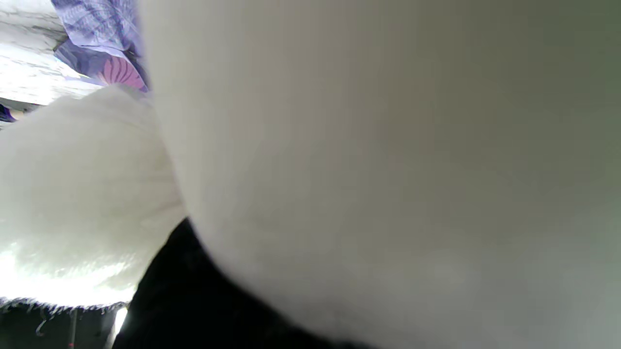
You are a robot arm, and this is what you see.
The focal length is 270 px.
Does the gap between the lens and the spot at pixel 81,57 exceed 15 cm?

yes

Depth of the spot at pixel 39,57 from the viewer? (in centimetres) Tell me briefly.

39.2 cm or so.

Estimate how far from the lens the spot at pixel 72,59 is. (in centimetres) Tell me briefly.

Depth: 35.6 cm.

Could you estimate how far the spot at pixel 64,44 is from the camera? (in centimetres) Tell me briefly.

It's roughly 34.1 cm from the lens.

